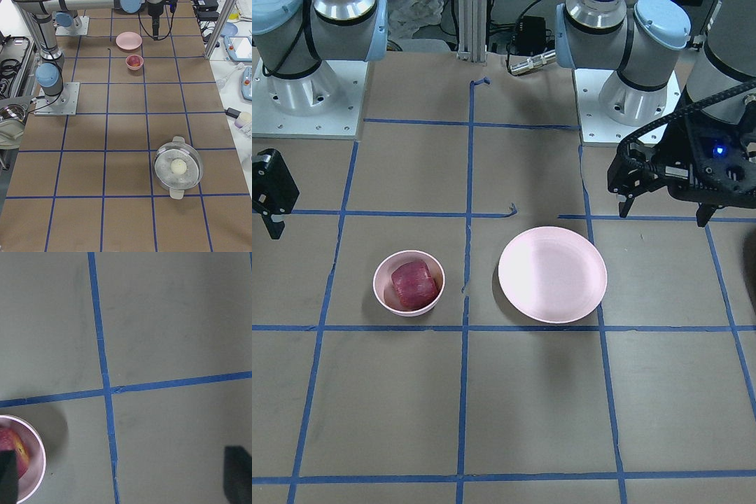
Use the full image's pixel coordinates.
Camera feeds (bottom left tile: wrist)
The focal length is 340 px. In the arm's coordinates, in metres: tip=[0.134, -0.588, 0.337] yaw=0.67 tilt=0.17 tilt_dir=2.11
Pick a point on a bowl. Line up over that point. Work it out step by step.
Bowl: pixel (37, 450)
Spot straight below the gripper: (99, 388)
Offset right in the picture ≈ -0.089 m
Offset up in the picture ≈ -0.086 m
Picture right, in the arm's axes = (cos(yaw), sin(yaw)) = (cos(0.67), sin(0.67)) = (0.784, 0.621)
Picture up, in the arm's axes = (-sin(yaw), cos(yaw)) = (-0.621, 0.784)
Move = offset right × picture right + offset up × picture up = -0.089 × (0.784, 0.621) + (-0.086) × (-0.621, 0.784) = (-0.016, -0.123) m
New position = tip + move = (0.134, -0.588) + (-0.016, -0.123) = (0.118, -0.711) m
Length of the move = √((-0.016)² + (-0.123)²) = 0.124 m
Lined up to begin with (within 0.02 m)? 0.124 ≥ 0.02, so no
